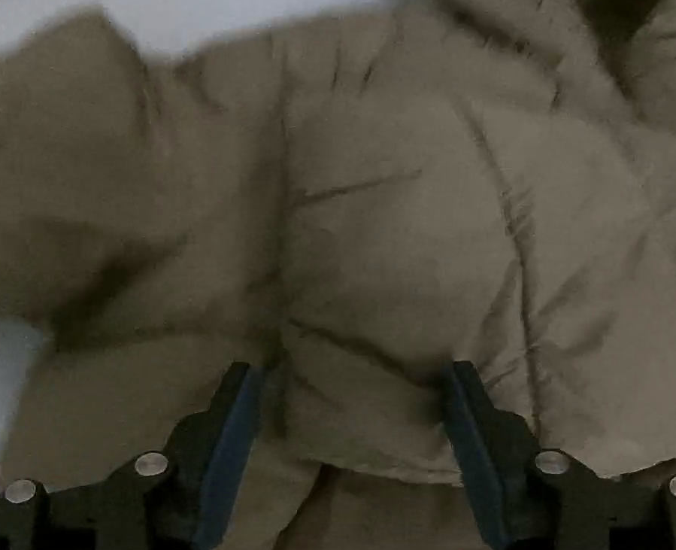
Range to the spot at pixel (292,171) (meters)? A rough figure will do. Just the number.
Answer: 0.14
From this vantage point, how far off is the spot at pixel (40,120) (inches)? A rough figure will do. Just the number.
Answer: 5
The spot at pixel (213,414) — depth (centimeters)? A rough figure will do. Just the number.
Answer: 9
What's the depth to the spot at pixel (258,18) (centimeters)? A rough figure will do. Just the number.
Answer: 28
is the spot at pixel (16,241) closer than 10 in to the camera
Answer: Yes
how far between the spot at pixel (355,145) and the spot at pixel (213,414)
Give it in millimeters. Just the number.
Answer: 89
